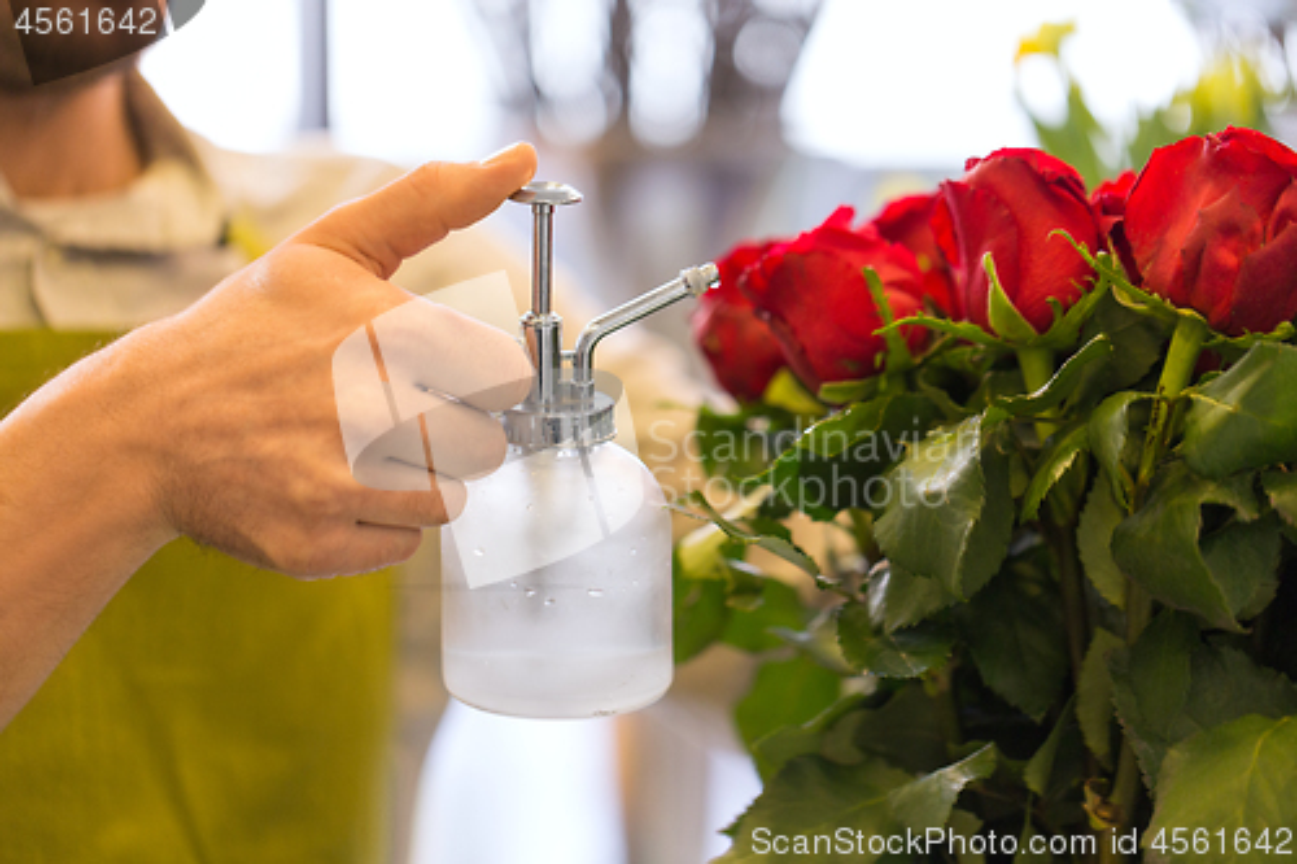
[INFO] the transparent bottle body at (566, 598) camera range (inches): 18.1
[INFO] camera range to the spray nozzle at (574, 369) (inches): 18.1
[INFO] measured distance the transparent bottle body at (566, 598) to the spray nozzle at (574, 369) (inches): 2.8
